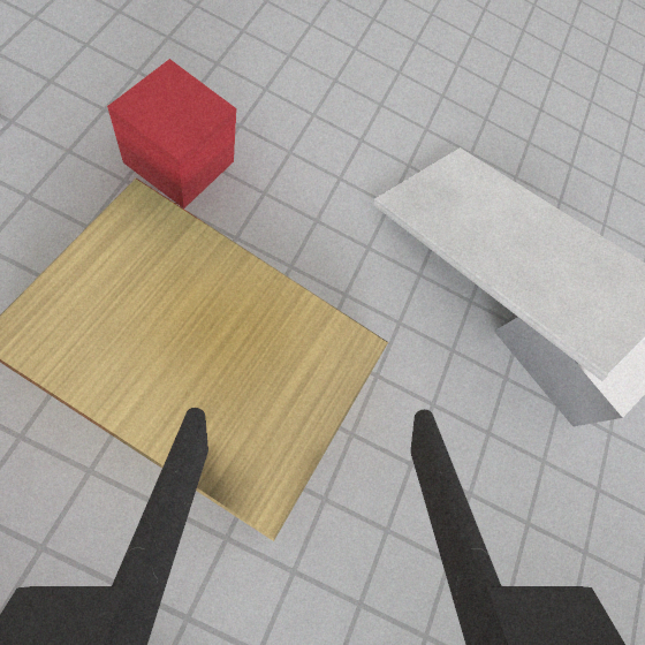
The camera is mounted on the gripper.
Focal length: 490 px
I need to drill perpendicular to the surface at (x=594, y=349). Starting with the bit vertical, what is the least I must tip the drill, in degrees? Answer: 19
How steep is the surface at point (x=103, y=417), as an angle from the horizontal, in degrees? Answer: 1
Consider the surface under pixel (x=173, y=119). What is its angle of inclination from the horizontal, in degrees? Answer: 0
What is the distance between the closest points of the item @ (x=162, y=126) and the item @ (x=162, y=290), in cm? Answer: 1.2
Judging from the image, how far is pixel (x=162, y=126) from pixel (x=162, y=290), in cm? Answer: 6.3
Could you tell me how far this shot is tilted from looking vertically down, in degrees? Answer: 22
